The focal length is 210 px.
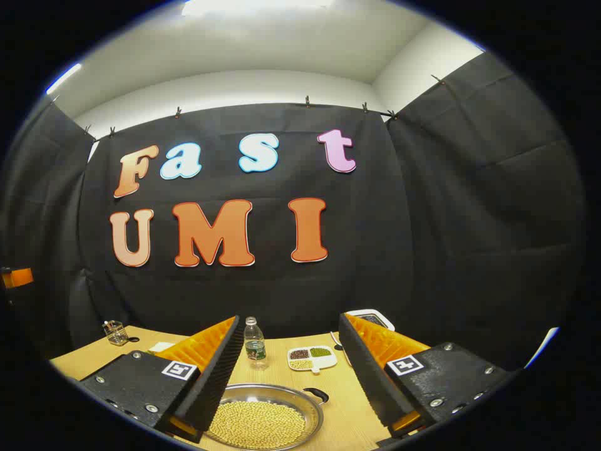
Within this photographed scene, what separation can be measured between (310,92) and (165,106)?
99.5 cm

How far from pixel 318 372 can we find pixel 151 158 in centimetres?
127.3

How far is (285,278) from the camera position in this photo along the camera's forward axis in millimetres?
814

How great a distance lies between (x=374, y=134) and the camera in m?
1.010

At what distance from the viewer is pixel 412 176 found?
0.905m

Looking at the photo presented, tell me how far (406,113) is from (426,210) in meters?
0.660

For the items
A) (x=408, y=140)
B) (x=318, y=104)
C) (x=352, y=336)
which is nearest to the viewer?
(x=352, y=336)

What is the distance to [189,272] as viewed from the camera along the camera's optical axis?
2.413ft

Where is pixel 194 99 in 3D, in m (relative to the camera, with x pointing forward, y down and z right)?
(0.902, -0.931, -0.660)

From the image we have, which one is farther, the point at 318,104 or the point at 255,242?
the point at 318,104

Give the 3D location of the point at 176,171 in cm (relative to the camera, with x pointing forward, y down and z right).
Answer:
(79.6, -30.3, -59.3)

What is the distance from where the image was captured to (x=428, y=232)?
2.684 ft

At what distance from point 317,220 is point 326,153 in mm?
396

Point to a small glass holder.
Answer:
[116,332]

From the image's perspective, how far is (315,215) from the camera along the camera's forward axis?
0.875 metres

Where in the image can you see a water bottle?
(255,342)

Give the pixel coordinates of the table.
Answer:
[345, 407]

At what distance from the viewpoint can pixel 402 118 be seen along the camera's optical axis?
35.81 inches

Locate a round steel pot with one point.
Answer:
(260, 416)

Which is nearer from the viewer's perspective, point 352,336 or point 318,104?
point 352,336

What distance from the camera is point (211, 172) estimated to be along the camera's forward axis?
823 millimetres
